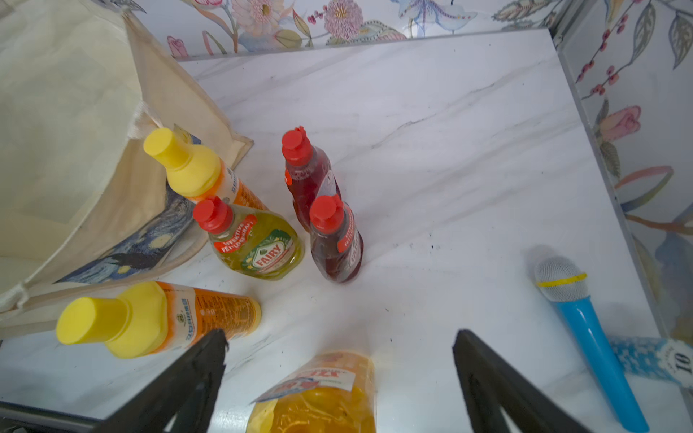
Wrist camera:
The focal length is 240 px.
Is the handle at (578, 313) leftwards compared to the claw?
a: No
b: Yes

a

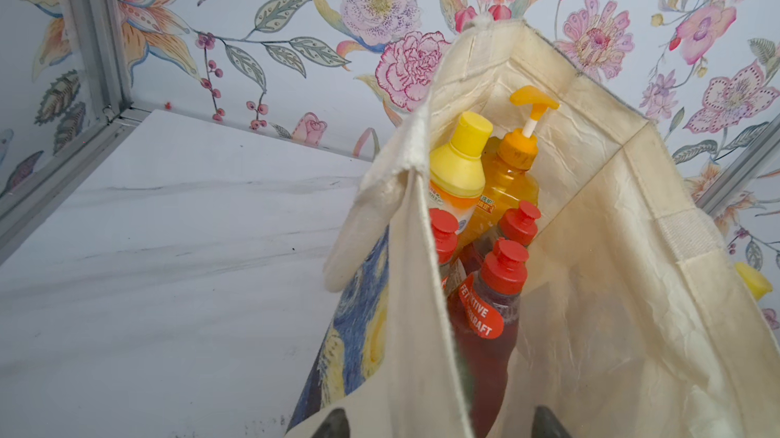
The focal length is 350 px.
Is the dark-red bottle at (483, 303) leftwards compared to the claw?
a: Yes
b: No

b

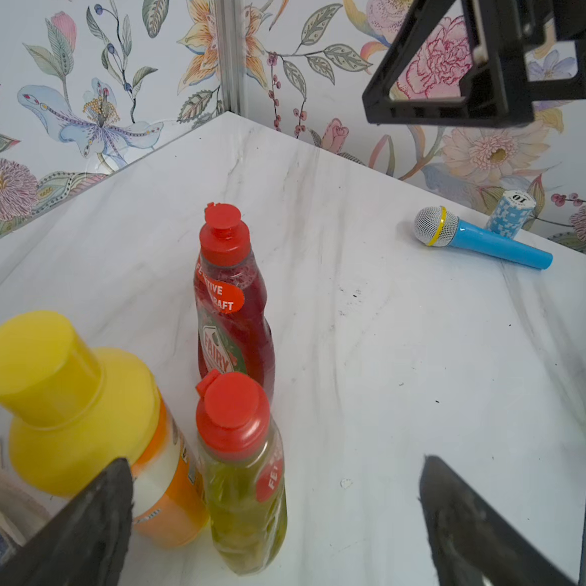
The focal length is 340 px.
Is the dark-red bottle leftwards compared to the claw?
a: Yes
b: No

a

